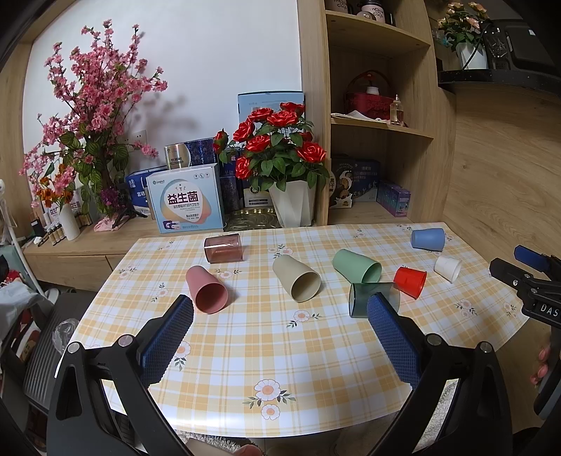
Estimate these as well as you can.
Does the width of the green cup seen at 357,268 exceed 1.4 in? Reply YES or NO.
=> YES
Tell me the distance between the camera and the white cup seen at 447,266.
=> The depth at the white cup seen at 447,266 is 16.7 in.
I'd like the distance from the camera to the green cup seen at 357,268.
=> The green cup seen at 357,268 sits 16.9 in from the camera.
